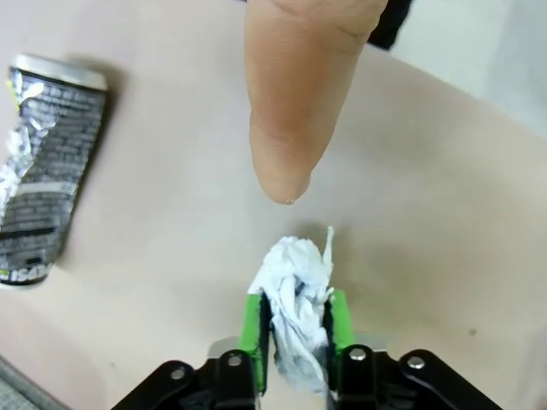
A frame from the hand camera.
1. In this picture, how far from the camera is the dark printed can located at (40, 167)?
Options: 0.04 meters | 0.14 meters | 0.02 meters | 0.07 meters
0.14 meters
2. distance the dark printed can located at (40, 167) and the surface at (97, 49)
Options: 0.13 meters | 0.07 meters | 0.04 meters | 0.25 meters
0.07 meters
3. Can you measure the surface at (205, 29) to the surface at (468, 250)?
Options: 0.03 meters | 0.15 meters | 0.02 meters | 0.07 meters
0.15 meters
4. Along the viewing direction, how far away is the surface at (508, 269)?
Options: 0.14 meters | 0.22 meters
0.14 meters
